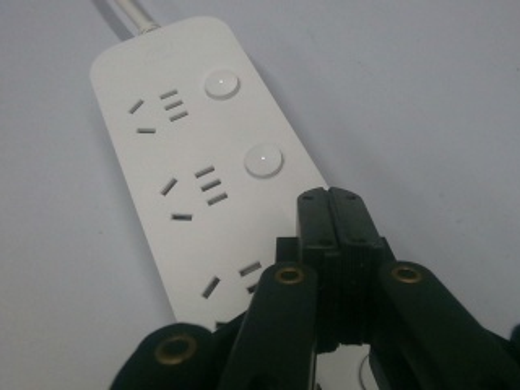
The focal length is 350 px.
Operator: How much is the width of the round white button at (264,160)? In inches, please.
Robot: About 0.6 in, judging by the image.
